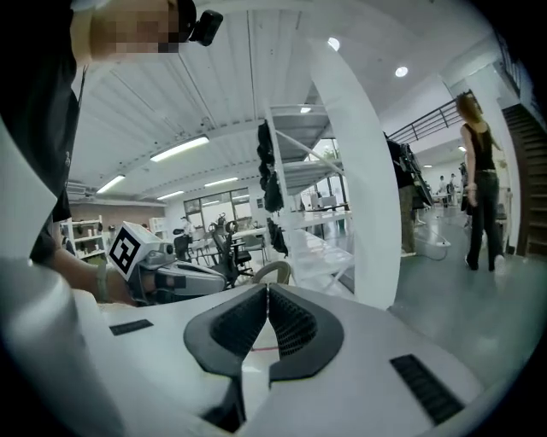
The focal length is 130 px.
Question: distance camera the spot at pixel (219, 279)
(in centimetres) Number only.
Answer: 17.7

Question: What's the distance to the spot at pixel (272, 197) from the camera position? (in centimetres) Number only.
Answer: 88.4

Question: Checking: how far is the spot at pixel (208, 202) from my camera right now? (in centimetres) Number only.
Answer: 353.8

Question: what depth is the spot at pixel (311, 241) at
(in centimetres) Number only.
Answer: 175.2

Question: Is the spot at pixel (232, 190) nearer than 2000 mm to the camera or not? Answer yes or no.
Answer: no

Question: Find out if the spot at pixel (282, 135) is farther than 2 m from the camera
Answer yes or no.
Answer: no

